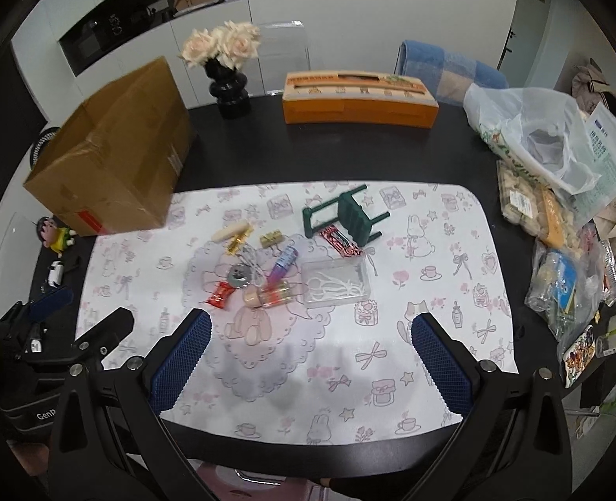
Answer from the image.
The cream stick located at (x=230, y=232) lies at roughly 13.9 inches from the camera.
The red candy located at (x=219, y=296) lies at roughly 12.1 inches from the camera.
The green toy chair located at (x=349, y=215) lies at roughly 12.4 inches from the camera.
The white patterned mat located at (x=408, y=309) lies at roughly 11.8 inches from the camera.
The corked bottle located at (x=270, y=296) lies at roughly 11.9 inches from the camera.
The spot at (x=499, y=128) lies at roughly 14.1 inches from the camera.
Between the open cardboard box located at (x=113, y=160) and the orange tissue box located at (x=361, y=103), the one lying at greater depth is the orange tissue box.
